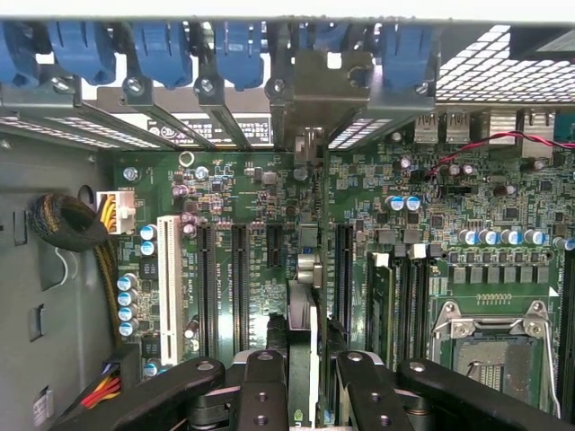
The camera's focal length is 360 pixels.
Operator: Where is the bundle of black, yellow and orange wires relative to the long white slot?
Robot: The wires are to the left of the long white slot.
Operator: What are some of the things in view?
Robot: Green circuit board, blue clips, wires, gripper, metal case
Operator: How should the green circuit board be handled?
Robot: Hold it by its edges and avoid touching the contacts or small parts.
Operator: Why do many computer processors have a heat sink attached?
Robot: To carry heat away
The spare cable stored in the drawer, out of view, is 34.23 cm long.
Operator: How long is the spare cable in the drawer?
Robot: The spare cable in the drawer is 34.23 cm long.
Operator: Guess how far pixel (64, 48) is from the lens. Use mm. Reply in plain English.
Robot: Somewhere near 85 millimetres.
